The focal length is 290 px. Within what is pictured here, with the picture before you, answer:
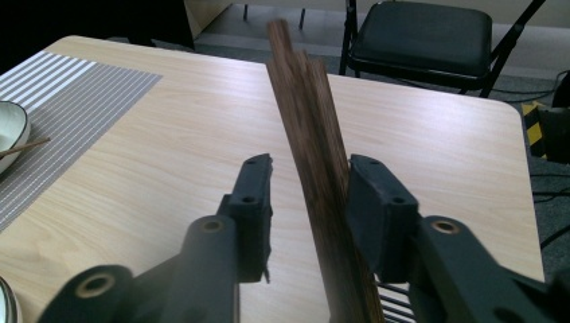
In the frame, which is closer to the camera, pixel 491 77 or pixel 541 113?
pixel 491 77

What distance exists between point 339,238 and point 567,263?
3.814 feet

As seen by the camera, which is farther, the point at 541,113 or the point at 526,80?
the point at 526,80

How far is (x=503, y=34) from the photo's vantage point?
4.066 ft

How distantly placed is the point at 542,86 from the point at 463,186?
4.829 feet

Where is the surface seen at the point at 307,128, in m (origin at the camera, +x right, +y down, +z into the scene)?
(0.007, -0.009, 0.084)

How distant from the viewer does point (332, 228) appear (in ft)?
0.286

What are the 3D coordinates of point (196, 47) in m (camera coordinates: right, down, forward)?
(-0.546, -0.704, 1.823)

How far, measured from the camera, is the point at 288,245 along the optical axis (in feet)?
0.889

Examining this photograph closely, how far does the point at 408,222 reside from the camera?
7.1 centimetres

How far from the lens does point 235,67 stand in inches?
18.21

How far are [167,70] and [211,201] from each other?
27.8cm

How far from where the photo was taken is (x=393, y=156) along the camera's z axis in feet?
1.065

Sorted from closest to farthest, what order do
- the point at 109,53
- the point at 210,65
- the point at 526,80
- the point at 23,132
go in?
the point at 23,132
the point at 210,65
the point at 109,53
the point at 526,80

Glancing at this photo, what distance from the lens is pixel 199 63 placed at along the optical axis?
0.479 meters

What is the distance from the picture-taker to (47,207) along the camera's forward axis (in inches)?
12.73

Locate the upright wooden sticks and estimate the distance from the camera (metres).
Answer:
(315, 141), 0.086 metres

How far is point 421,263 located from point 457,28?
41.44 inches
